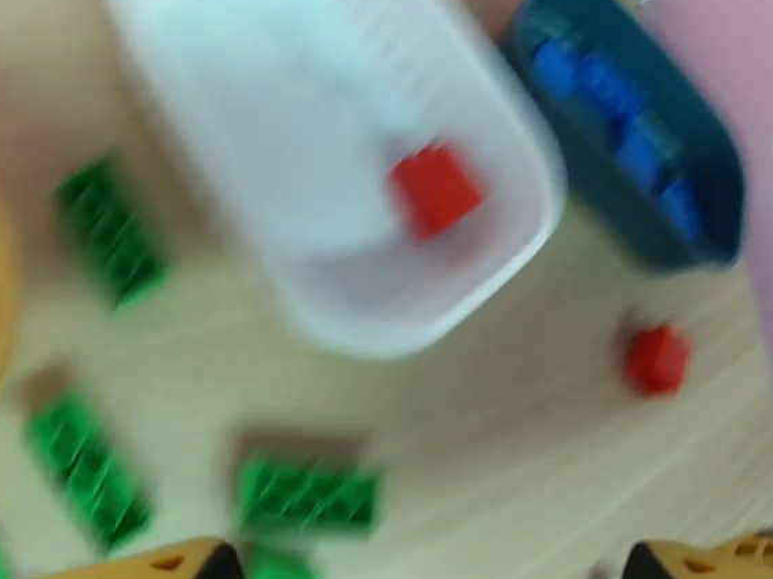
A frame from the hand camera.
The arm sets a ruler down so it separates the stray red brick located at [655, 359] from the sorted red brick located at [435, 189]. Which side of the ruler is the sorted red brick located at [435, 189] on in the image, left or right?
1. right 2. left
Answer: 2
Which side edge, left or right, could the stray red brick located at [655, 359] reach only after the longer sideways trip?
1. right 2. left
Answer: 2
